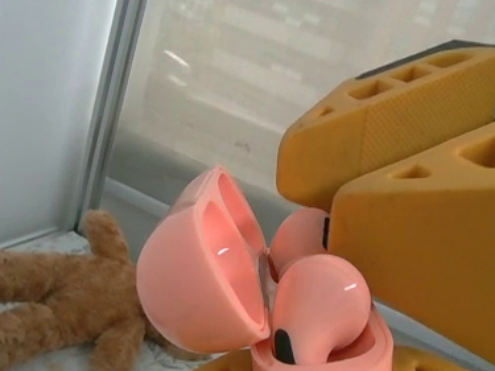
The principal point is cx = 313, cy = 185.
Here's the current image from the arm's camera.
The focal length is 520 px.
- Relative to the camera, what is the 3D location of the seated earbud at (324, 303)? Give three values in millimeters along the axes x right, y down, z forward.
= (1, 17, 74)
